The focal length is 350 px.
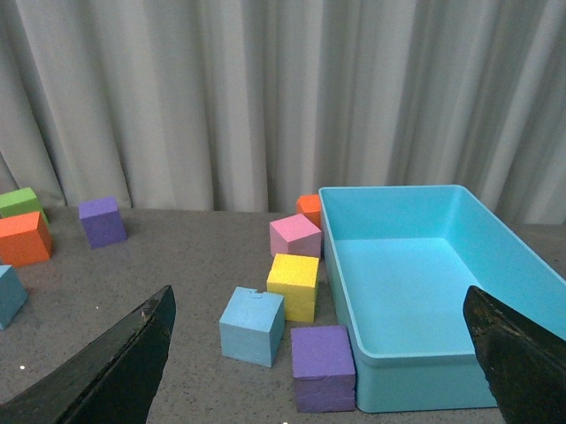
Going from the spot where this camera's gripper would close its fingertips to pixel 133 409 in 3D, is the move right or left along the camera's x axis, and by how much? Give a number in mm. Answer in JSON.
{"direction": "left", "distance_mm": 41}

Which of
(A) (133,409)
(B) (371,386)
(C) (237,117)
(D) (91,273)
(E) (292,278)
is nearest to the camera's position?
(A) (133,409)

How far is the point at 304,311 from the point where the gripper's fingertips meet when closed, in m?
0.37

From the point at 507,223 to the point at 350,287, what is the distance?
39.3 centimetres

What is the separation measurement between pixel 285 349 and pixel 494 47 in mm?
570

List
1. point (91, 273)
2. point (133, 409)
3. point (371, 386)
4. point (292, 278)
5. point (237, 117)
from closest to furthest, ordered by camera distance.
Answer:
point (133, 409), point (371, 386), point (292, 278), point (91, 273), point (237, 117)

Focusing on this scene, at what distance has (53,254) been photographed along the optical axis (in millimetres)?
588

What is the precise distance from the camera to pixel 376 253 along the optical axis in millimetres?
582

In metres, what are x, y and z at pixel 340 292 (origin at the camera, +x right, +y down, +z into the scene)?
(0.064, 0.086, 0.393)

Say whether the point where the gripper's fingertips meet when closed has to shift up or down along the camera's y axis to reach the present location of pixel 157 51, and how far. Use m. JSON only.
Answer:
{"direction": "up", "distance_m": 0.284}

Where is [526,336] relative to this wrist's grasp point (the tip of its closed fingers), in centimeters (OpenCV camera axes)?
(4.6, 0.4, -2.4)

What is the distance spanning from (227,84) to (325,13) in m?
0.19

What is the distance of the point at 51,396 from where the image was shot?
61mm

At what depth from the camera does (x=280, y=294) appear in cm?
44.5

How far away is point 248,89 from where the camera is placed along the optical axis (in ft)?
1.94

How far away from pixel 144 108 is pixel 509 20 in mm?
617

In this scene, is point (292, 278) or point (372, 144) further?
point (372, 144)

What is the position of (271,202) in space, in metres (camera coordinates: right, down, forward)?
(-0.025, -0.029, 0.753)

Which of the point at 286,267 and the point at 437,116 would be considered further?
the point at 437,116

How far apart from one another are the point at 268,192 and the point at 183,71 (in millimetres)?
280

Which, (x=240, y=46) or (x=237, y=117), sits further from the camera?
(x=237, y=117)

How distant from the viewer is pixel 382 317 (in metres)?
0.46

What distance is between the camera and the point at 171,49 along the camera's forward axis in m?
0.56

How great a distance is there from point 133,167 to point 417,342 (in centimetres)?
58.9

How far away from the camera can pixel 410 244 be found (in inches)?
23.91

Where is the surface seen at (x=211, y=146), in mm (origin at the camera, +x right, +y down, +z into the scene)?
(-139, -136, 681)

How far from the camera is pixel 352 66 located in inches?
24.37
